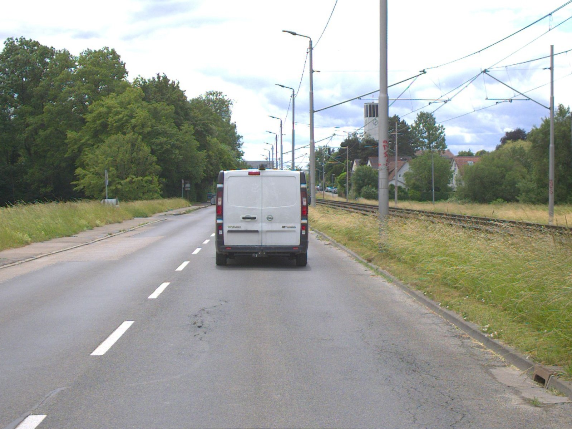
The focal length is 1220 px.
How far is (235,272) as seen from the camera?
2301cm

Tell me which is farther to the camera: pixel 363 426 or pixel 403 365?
pixel 403 365

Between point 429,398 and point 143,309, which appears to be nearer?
point 429,398

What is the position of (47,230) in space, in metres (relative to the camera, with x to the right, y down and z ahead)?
(-7.70, 0.52, 39.41)

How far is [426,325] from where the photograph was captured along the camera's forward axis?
46.6 feet

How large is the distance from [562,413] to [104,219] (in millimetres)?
45840

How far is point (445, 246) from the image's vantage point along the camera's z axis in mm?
17845

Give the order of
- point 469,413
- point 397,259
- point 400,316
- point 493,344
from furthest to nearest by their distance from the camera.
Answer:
point 397,259 → point 400,316 → point 493,344 → point 469,413

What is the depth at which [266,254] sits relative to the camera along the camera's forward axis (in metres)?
23.2

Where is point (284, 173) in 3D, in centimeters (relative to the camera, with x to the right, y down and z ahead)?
(-4, -78, 2338)

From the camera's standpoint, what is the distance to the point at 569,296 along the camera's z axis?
398 inches

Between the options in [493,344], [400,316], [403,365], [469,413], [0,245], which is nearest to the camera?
[469,413]

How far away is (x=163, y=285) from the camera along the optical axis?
19.8m

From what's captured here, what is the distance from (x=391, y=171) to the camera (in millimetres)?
26453

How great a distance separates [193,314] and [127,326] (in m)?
1.60

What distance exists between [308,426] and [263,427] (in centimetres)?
31

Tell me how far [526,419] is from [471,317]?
588 centimetres

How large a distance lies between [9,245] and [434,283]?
16719 millimetres

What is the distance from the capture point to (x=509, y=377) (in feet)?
34.2

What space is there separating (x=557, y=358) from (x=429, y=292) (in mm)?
7582

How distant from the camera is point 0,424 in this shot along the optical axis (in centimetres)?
803

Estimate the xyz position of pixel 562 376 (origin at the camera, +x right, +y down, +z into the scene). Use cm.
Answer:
(219, 128, 977)

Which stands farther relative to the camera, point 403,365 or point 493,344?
point 493,344
